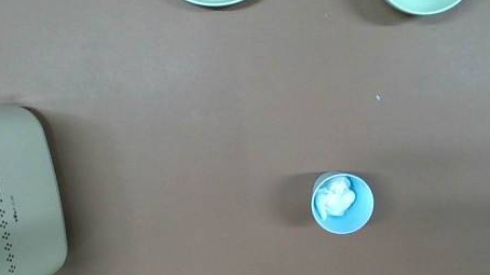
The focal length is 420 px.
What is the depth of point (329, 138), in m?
0.59
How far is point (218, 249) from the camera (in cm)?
61.7
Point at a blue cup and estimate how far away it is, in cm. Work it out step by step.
Pixel: (345, 223)
Edge pixels: (311, 202), (373, 202)
Size in the image = 373 - 311 = 62 px
Real size ≈ 8.1 cm
Distance from the camera = focal length × real size / size in the image = 420 × 8.1 / 62 = 54.9 cm
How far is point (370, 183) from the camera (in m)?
0.60
